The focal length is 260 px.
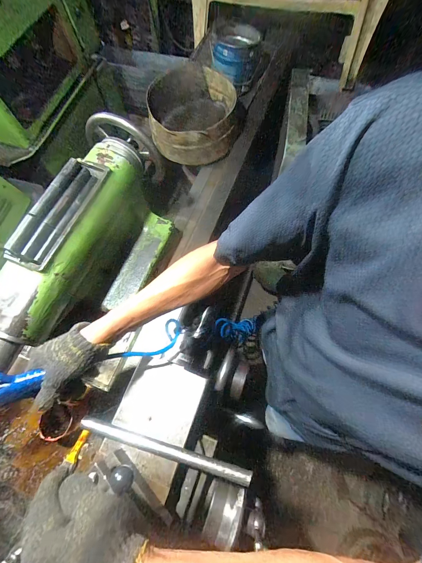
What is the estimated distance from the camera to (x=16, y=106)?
4.393 ft

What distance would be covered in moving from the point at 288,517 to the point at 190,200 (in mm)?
1415

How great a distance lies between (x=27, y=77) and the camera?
126.4 cm

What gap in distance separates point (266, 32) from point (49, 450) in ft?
5.328

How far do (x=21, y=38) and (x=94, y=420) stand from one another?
1639 millimetres

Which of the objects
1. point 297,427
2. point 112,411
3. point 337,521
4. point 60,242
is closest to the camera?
point 60,242

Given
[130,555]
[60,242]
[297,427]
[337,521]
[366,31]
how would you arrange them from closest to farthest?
1. [130,555]
2. [60,242]
3. [297,427]
4. [337,521]
5. [366,31]

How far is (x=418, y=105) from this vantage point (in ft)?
0.567

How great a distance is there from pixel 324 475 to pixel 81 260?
54.74 inches

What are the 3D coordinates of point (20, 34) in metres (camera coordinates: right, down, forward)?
(-0.839, -1.086, 1.125)

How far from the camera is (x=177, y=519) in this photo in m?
0.447

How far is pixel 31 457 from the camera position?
0.501 meters

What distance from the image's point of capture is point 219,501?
19.03 inches

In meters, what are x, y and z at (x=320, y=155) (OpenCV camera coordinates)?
(0.099, -0.114, 0.231)

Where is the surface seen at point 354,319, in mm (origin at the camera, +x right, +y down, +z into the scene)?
(153, 41, 272)

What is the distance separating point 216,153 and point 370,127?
754mm

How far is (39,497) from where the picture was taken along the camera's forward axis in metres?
0.268

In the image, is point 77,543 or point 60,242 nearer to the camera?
point 77,543

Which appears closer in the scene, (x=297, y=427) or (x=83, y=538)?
(x=83, y=538)

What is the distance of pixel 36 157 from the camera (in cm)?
137.4

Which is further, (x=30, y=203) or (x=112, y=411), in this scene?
(x=30, y=203)

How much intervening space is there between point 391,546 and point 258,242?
1.356 meters

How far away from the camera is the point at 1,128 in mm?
1207
